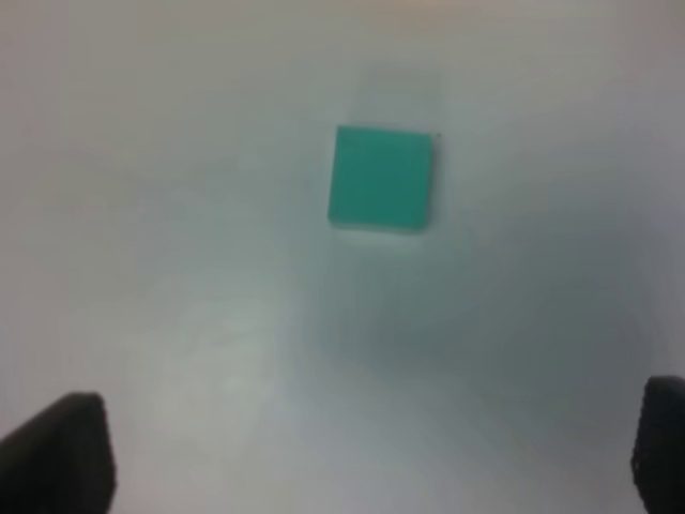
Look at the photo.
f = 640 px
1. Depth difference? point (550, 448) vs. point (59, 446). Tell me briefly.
About 7.4 inches further away.
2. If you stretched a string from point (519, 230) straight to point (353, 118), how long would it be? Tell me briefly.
3.8 inches or so.
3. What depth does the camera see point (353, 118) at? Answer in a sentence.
It's 12.3 inches away.
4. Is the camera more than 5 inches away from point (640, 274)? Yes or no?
Yes.
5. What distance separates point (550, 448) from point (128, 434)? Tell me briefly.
Looks like 7.5 inches.
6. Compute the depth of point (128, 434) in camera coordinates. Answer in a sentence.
The depth is 11.8 inches.
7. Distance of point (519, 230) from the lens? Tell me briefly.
Looks like 11.9 inches.
